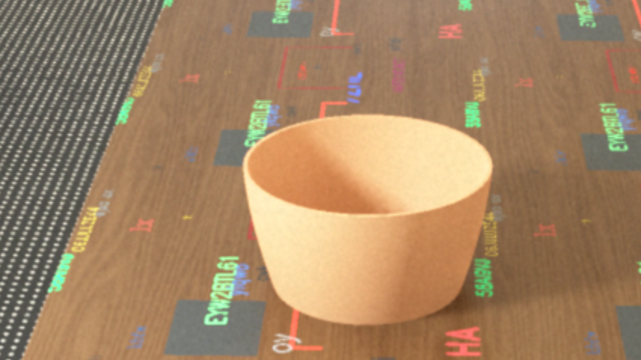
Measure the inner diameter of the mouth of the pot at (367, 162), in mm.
164
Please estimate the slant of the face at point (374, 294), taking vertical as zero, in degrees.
14
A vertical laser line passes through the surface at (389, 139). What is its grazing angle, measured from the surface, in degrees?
7
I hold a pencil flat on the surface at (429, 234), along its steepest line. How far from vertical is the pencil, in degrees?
7
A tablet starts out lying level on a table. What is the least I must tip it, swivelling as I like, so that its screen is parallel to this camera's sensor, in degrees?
65
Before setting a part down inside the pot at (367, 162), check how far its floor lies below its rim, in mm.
85
